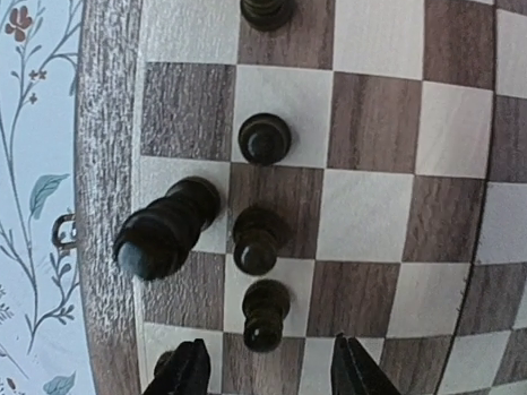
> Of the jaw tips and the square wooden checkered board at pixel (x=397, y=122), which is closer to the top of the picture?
The square wooden checkered board at pixel (x=397, y=122)
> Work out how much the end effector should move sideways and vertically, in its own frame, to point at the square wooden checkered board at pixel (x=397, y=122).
Right: 4.2cm, then up: 4.7cm
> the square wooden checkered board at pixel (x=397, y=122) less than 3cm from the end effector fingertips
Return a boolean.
False
